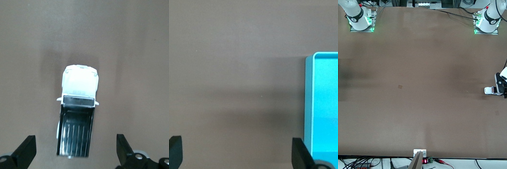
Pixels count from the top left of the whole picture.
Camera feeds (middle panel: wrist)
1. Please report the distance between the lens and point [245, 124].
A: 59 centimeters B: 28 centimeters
A
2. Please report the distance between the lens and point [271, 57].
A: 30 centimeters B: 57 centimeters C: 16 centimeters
B
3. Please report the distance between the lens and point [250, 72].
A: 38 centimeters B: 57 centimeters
B
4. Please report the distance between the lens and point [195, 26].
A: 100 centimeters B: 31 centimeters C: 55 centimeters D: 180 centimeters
C
